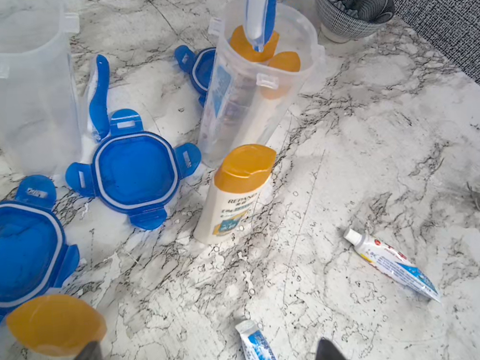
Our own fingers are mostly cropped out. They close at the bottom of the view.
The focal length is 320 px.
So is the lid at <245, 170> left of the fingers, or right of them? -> Right
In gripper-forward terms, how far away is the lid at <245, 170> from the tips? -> 11.9 centimeters
